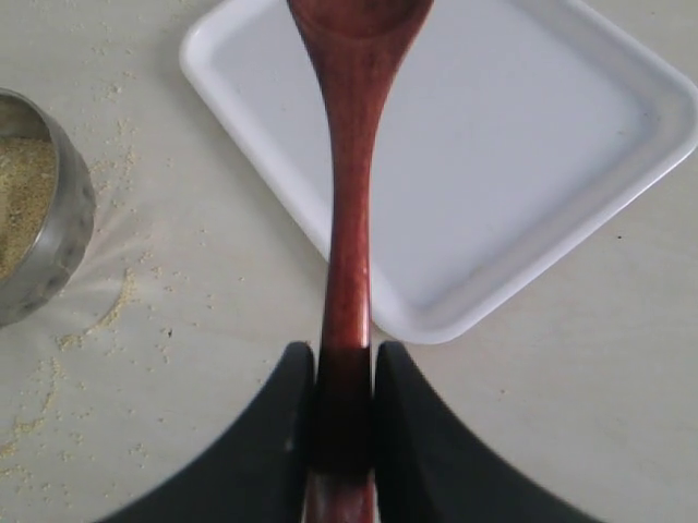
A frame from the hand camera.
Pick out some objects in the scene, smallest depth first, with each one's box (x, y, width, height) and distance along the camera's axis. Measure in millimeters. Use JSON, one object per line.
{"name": "metal bowl", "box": [0, 88, 96, 239], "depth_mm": 272}
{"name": "white plastic tray", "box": [181, 0, 517, 344], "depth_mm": 296}

